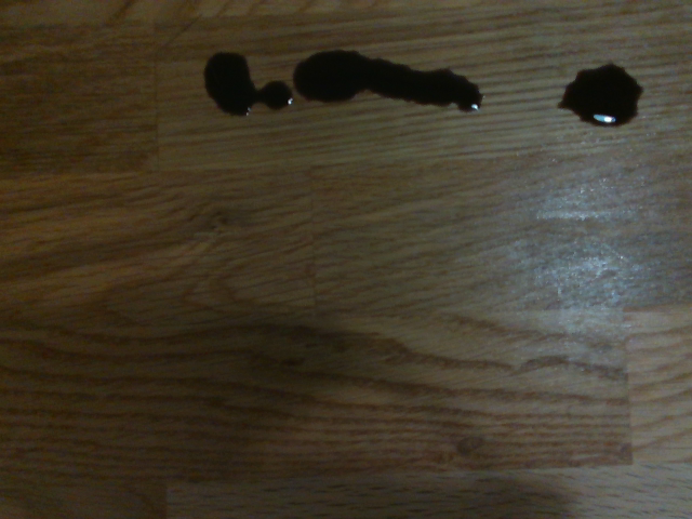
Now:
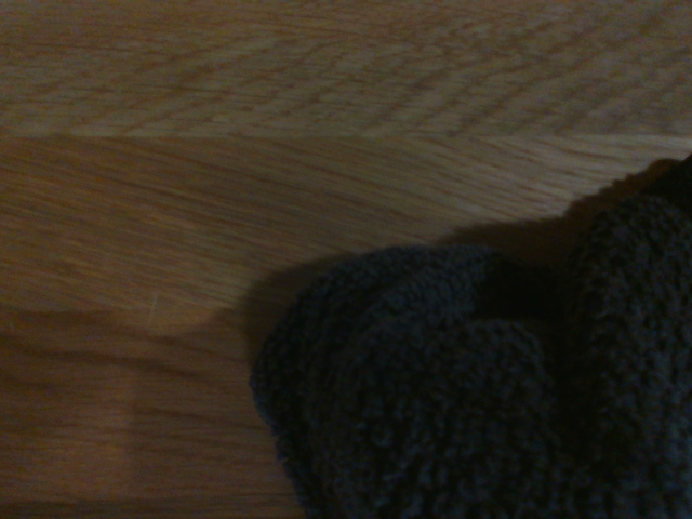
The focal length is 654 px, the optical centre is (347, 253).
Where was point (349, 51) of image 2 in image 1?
out of view
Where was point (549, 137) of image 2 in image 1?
out of view
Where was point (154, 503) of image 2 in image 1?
out of view
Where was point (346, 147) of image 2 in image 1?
out of view
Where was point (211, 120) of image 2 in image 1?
out of view
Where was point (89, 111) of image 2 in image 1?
out of view
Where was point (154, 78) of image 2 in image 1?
out of view
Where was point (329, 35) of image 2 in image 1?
out of view
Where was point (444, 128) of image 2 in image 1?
out of view
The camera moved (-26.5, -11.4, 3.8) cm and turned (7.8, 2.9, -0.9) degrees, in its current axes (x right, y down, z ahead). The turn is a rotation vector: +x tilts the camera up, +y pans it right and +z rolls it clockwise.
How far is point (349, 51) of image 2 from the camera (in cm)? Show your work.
Same point in image 1: out of view, so can't triangulate
Estimated depth ≈ 20.0 cm
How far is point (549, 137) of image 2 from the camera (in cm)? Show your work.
Same point in image 1: out of view, so can't triangulate
Estimated depth ≈ 19.8 cm
